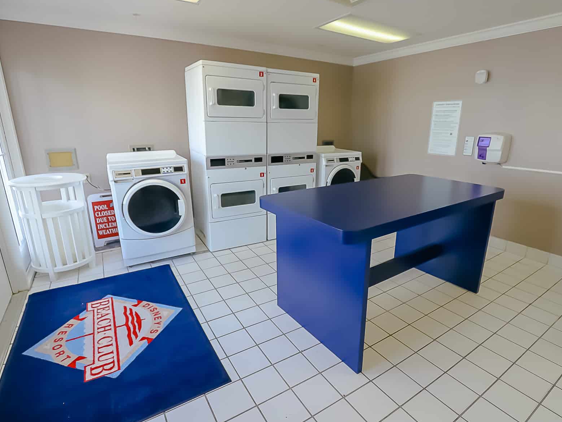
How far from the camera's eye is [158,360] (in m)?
1.98

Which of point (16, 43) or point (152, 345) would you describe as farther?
point (16, 43)

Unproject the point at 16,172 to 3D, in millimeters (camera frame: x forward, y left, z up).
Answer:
(3108, 2599, 380)

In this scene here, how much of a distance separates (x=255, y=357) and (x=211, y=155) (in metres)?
2.11

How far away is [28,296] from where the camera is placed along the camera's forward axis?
2.69 meters

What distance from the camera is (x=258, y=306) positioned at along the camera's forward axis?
99.0 inches

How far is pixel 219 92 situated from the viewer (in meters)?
3.20

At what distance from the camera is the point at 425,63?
3.94m

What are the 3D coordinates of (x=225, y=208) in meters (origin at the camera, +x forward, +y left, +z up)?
(3.50, 0.63, 0.03)

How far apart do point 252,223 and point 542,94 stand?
133 inches

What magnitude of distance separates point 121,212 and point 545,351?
3.61 meters

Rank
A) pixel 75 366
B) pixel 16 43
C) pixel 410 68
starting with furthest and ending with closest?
pixel 410 68
pixel 16 43
pixel 75 366

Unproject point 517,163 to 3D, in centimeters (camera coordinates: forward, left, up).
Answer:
(321, -263, 52)

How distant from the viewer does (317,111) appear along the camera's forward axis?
4123 mm

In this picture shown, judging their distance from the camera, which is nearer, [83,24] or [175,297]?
[175,297]

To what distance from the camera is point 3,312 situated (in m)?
2.42

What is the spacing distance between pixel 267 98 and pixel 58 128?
7.35 ft

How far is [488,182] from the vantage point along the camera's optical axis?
3.50 meters

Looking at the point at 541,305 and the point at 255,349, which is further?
the point at 541,305

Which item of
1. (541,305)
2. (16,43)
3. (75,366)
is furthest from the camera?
(16,43)

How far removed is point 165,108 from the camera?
12.3 ft

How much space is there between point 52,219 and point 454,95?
4.56 metres

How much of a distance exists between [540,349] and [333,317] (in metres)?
1.45
